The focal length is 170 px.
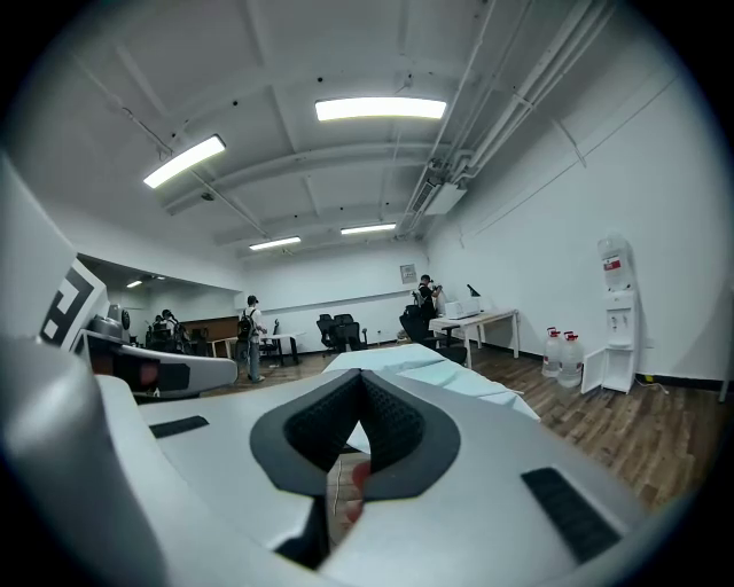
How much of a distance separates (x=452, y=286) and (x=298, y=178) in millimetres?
3906

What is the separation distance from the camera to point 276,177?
2.227 metres

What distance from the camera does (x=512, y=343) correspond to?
217.7cm

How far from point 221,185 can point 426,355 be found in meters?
3.713

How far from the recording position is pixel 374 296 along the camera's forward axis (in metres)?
4.886

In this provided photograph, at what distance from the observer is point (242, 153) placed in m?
1.813

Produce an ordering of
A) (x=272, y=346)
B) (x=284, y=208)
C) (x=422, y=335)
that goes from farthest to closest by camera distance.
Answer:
(x=272, y=346)
(x=284, y=208)
(x=422, y=335)

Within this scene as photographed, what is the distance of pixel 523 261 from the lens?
1.858 metres

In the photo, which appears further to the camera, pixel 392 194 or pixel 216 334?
pixel 216 334

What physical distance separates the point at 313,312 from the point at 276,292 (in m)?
1.246

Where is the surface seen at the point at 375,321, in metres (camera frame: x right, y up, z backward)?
(0.354, -0.938, -4.822)

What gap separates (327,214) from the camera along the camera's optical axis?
12.178 feet

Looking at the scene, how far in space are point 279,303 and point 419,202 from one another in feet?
14.490

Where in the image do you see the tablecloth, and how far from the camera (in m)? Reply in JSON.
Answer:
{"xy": [431, 368], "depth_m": 0.851}

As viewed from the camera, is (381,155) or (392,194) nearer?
(381,155)

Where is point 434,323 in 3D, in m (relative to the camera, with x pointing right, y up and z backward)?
(1.188, -0.595, -2.751)

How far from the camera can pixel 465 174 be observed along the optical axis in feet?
6.694

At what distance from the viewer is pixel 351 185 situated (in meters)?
2.975
